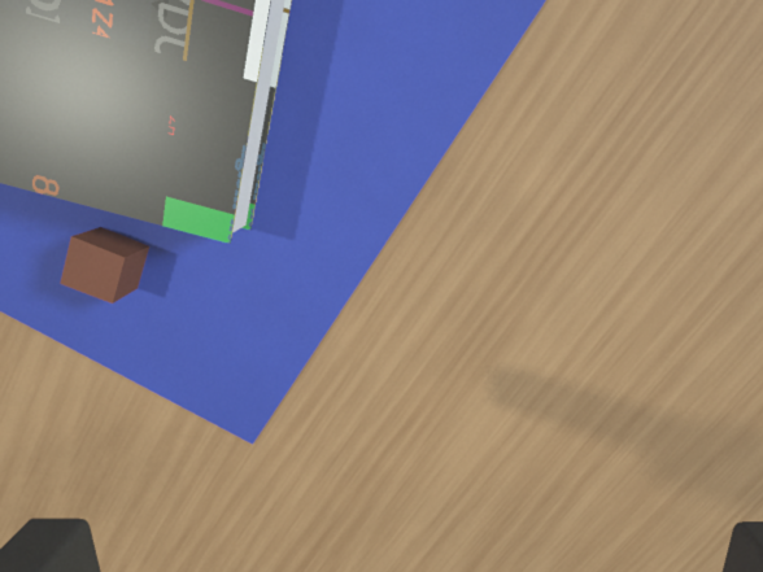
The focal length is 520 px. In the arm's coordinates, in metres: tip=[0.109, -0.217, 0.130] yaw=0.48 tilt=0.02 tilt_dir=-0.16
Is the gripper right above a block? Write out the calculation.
Block: at (104, 263)
Going straight down, the gripper lands at: (408, 307)
Error right in the picture ≈ -0.106 m
Error up in the picture ≈ 0.024 m
Picture right, in the arm's axes = (cos(yaw), sin(yaw)) = (cos(0.48), sin(0.48)) = (0.887, 0.462)
Picture up, in the arm's axes = (-sin(yaw), cos(yaw)) = (-0.462, 0.887)
Move = error right * picture right + error up * picture up = -0.106 * (0.887, 0.462) + 0.024 * (-0.462, 0.887) = (-0.105, -0.028) m
New position = tip + move = (0.109, -0.217) + (-0.105, -0.028) = (0.004, -0.245) m
Distance to move = sqrt((-0.105)^2 + (-0.028)^2) = 0.109 m
Lined up (within 0.02 m)? 0.109 >= 0.02, so no
